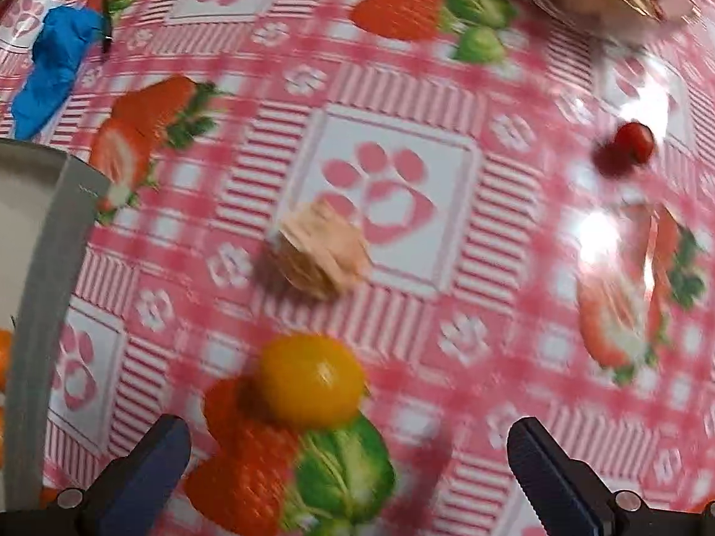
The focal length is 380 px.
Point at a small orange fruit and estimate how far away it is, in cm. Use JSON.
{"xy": [310, 381], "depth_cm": 11.5}
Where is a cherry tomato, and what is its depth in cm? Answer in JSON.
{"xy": [633, 138], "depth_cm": 11.9}
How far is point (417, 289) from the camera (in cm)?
14.3
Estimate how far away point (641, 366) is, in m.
0.129
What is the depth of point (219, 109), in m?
0.157
